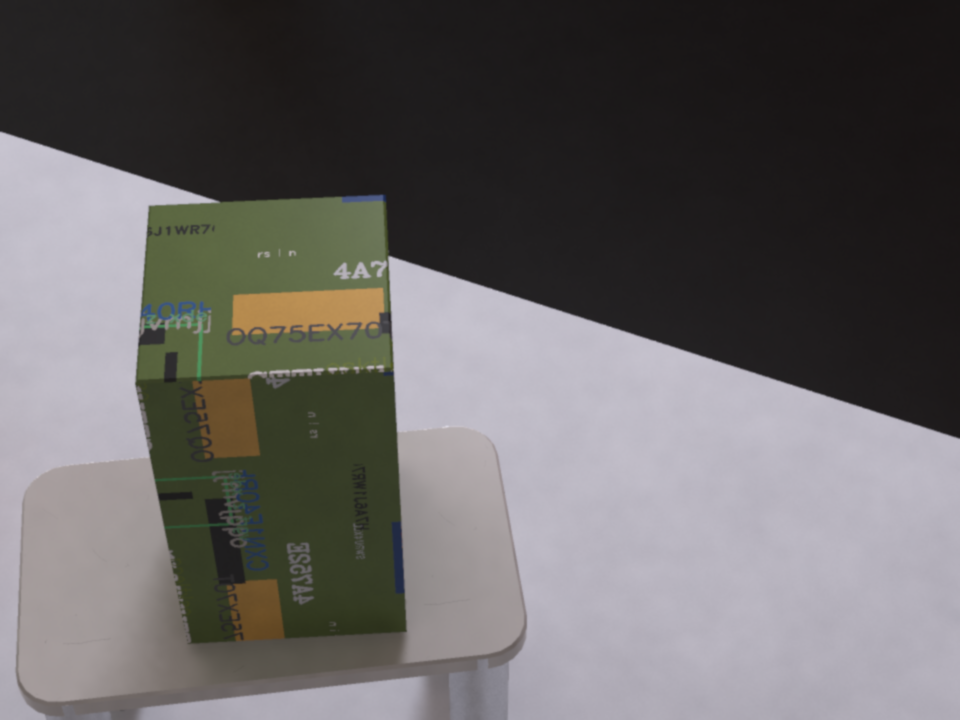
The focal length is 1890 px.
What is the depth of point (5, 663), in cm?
75.0
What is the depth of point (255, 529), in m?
0.561
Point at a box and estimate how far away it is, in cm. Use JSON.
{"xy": [274, 415], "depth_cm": 52.3}
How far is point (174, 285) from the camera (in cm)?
53.4
